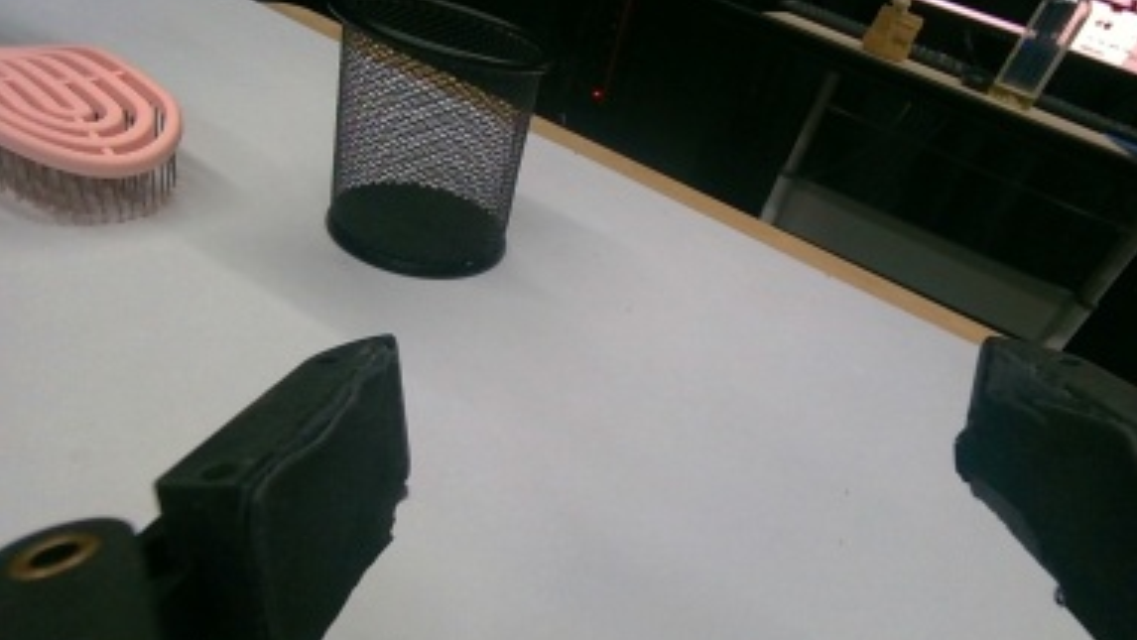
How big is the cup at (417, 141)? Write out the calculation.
Actual size ≈ 12.7 cm
Opposite edges: (386, 270), (451, 4)
Size in the image = √((451 - 386)² + (270 - 4)²) = 274 px
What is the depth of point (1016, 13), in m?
1.33
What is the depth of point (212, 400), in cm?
19.6
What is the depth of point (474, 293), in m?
0.29
